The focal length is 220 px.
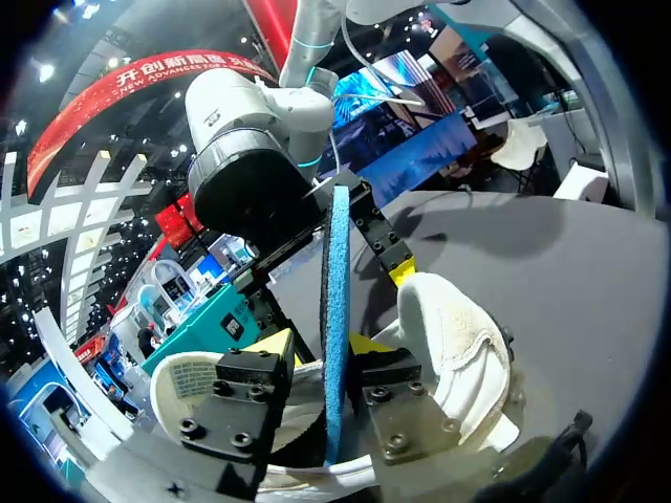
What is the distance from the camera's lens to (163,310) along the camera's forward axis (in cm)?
410.6

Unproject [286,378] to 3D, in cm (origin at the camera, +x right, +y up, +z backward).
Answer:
(-1.8, -5.6, -8.4)

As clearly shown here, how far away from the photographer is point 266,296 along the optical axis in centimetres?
17.3

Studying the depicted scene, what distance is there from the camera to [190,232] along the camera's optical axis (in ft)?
18.532

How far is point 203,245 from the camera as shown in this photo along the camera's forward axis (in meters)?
5.857

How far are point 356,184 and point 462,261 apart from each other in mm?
203

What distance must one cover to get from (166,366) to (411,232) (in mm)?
480

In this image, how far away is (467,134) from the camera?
209.6cm

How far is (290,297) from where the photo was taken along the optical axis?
638 millimetres

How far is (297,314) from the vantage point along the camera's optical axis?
483 mm

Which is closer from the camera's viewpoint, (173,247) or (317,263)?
(317,263)

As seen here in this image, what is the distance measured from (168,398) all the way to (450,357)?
0.136 metres

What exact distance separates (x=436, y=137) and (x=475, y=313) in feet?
8.953

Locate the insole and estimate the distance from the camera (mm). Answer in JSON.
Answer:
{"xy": [336, 272], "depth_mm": 75}

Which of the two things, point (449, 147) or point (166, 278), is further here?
point (166, 278)

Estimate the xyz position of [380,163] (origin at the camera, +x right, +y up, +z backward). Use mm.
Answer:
(558, 932, -2213)

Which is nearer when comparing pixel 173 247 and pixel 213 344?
pixel 213 344

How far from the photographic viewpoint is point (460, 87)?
3.227 metres
